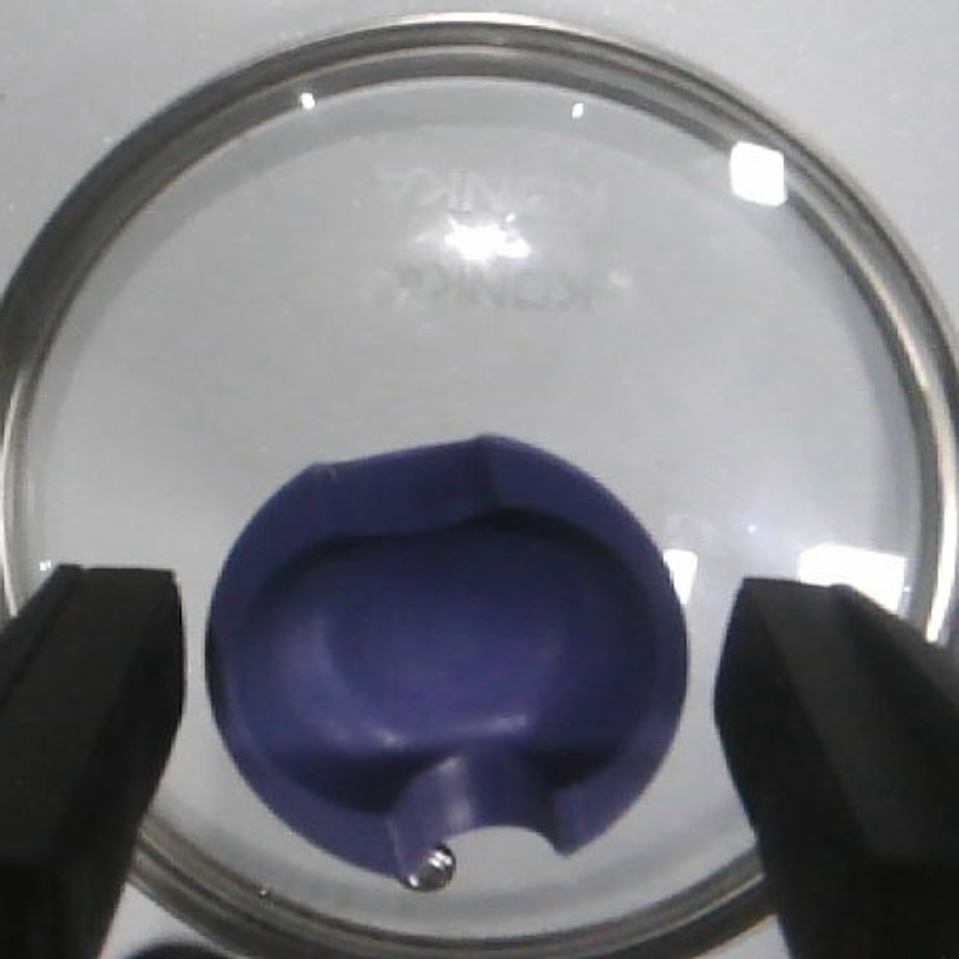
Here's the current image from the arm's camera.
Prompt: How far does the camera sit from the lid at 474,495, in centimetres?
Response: around 13.4 centimetres

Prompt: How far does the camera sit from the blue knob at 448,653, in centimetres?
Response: around 14.0 centimetres

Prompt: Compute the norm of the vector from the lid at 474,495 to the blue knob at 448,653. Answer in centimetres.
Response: around 2.3 centimetres

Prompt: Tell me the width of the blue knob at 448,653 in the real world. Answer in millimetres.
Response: around 62 millimetres

